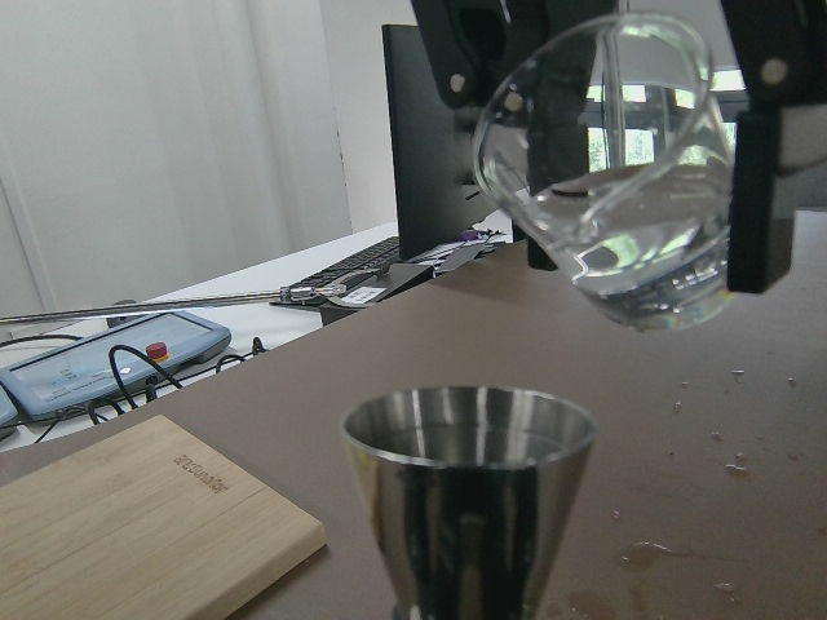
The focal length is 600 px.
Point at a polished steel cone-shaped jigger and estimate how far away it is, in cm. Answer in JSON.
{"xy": [469, 472], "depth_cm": 13.5}
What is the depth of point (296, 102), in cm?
234.2
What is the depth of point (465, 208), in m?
1.019
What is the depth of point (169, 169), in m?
2.527
